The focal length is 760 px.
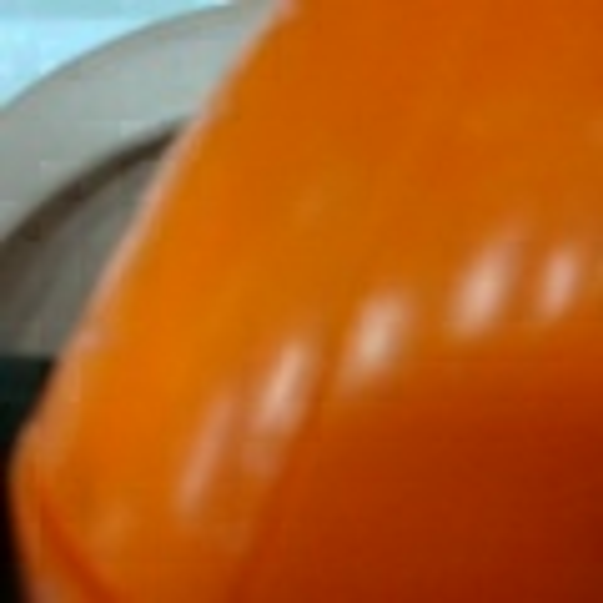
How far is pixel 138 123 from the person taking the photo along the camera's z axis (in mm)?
90

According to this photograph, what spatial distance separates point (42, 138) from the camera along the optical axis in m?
0.091

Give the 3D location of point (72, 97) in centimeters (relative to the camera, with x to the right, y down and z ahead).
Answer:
(-3.0, -2.7, 9.0)

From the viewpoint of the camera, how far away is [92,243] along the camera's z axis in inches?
4.00

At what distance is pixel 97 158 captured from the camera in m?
0.092

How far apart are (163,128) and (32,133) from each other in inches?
0.60

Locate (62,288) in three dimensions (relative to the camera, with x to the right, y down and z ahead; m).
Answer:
(-0.035, -0.005, 0.103)

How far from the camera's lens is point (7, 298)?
10.2cm

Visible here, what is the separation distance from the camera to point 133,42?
8.9 centimetres

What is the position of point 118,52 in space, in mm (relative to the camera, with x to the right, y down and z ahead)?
(-24, -31, 89)

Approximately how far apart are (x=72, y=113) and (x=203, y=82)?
0.052ft

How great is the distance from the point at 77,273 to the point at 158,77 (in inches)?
1.15

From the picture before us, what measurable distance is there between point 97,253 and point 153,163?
0.58 inches

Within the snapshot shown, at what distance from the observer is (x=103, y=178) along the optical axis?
0.315 feet

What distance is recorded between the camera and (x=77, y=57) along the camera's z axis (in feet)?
0.293

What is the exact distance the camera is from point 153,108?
0.295 feet
